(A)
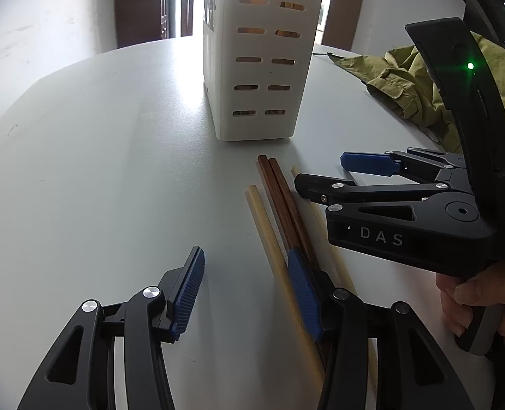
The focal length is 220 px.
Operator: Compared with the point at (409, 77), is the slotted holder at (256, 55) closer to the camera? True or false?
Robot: True.
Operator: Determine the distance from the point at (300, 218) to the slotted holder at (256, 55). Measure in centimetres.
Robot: The 3D distance between the point at (300, 218) and the slotted holder at (256, 55) comes to 12.2 cm.
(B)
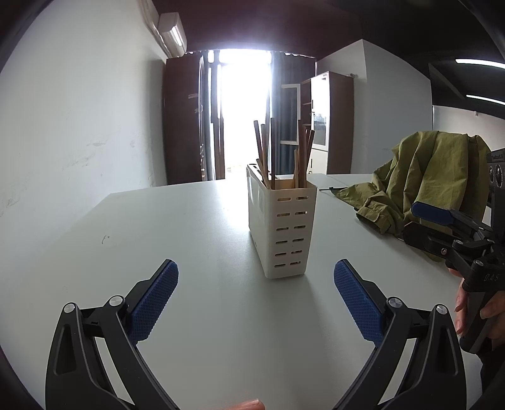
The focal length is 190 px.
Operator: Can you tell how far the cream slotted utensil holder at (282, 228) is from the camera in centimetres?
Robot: The distance from the camera to the cream slotted utensil holder at (282, 228) is 28.6 cm.
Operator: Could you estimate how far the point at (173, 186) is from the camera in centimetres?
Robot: From the lens, the point at (173, 186) is about 84.1 cm away.
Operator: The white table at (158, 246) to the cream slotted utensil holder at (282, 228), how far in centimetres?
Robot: In the real scene, the white table at (158, 246) and the cream slotted utensil holder at (282, 228) are separated by 30.7 cm, point to point.
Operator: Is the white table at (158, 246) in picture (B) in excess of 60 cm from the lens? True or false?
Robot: False.
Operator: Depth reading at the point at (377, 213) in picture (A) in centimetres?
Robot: The point at (377, 213) in picture (A) lies at roughly 8.7 cm from the camera.
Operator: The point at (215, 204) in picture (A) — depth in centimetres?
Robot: The point at (215, 204) in picture (A) is at a depth of 15.4 cm.
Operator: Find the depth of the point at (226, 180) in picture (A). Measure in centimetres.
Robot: Relative to the camera, the point at (226, 180) in picture (A) sits at a depth of 16.9 cm.
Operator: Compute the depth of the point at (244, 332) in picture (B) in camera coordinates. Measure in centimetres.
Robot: As far as I can tell, the point at (244, 332) in picture (B) is 22.8 cm from the camera.
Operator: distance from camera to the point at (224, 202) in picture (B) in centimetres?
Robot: Along the camera's viewing axis, the point at (224, 202) in picture (B) is 66.6 cm out.
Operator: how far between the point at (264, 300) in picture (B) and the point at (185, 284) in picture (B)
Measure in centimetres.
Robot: From the point at (264, 300) in picture (B) to the point at (185, 284) in picture (B) it is 14.1 cm.
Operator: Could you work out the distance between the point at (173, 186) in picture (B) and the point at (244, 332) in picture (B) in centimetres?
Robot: The straight-line distance between the point at (173, 186) in picture (B) and the point at (244, 332) in picture (B) is 76.6 cm.
